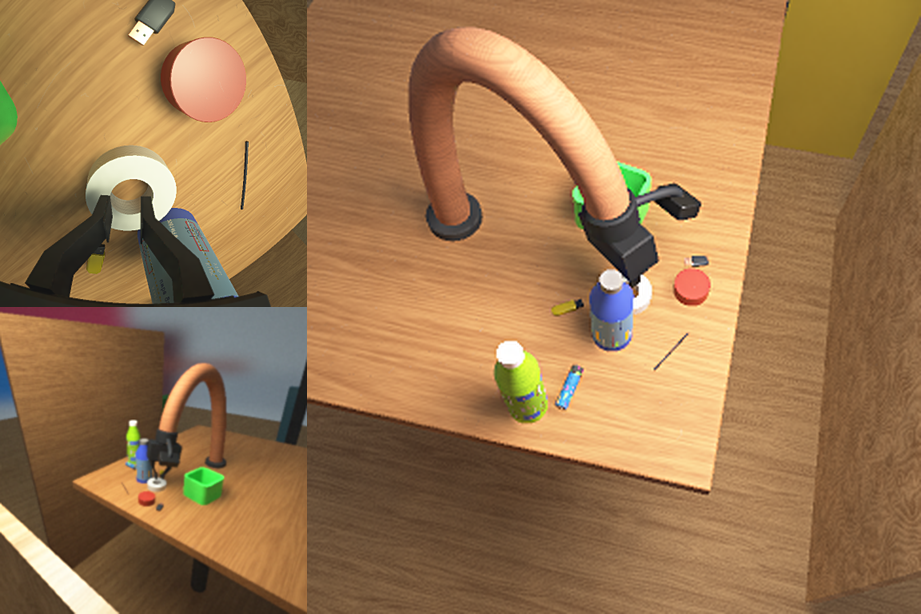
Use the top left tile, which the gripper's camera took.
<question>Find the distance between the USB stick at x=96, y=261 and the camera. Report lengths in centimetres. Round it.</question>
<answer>about 18 cm</answer>
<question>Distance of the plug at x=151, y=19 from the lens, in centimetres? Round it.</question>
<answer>about 11 cm</answer>
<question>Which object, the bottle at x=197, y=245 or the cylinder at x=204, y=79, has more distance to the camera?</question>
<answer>the bottle</answer>
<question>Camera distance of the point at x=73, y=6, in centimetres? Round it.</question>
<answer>about 10 cm</answer>
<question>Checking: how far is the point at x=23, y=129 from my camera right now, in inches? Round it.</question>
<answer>about 5 in</answer>
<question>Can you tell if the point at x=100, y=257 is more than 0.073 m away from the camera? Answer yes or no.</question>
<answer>yes</answer>
